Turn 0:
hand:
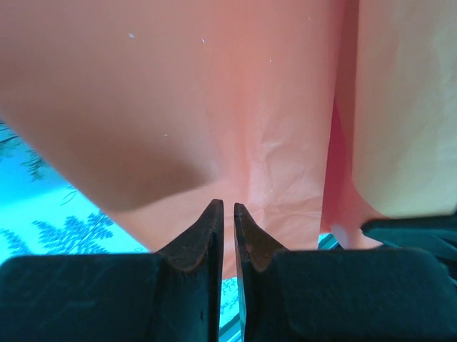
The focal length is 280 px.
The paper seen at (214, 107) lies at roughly seventeen centimetres from the camera.
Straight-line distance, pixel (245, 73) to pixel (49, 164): twelve centimetres.
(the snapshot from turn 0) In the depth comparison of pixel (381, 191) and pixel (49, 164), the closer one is pixel (49, 164).
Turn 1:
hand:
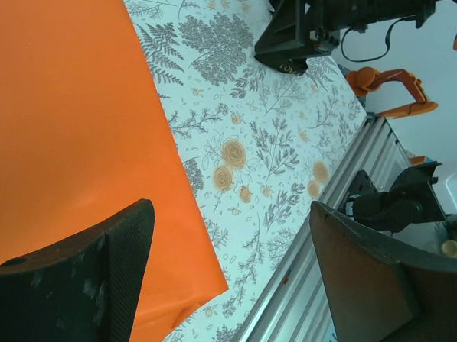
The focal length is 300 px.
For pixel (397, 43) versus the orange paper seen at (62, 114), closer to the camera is the orange paper seen at (62, 114).
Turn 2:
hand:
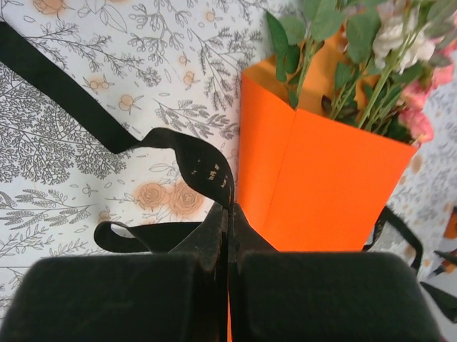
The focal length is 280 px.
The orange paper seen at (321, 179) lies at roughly thirty-six centimetres from the camera.
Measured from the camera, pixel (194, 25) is twenty-eight centimetres away.
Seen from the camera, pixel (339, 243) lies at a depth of forty-two centimetres.
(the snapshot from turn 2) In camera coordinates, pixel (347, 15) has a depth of thirty-two centimetres.
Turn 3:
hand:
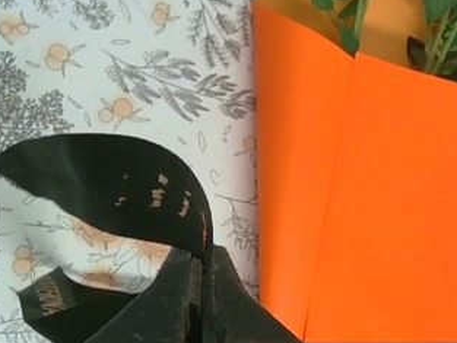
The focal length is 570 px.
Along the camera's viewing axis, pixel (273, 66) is thirty-five centimetres out.
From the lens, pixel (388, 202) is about thirty-nine centimetres away.
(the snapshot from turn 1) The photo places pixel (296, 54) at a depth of forty-five centimetres.
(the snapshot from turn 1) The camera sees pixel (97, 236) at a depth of ten centimetres.
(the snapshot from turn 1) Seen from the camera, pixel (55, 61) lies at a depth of twenty-five centimetres.
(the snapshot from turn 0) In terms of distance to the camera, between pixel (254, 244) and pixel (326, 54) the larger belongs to pixel (326, 54).
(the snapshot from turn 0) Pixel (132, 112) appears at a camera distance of fifteen centimetres.
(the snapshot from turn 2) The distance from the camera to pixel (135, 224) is twenty-nine centimetres.
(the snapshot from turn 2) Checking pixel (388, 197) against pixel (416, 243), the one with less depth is pixel (388, 197).
